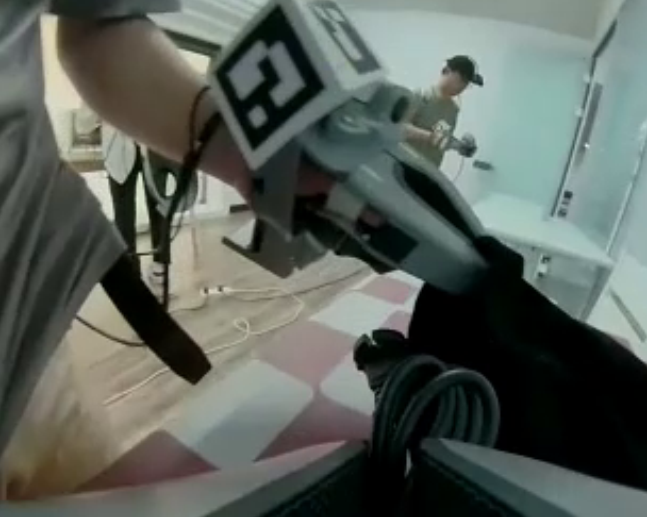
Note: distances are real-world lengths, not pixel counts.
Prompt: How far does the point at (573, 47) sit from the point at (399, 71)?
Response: In the real scene, the point at (399, 71) and the point at (573, 47) are separated by 1.74 m, point to point.

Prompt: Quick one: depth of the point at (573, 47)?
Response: From the viewpoint of this photo, the point at (573, 47) is 2.07 m away.

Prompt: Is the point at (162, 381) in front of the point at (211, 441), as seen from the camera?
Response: no

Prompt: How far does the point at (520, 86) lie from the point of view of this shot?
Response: In this image, the depth of the point at (520, 86) is roughly 2.44 m.

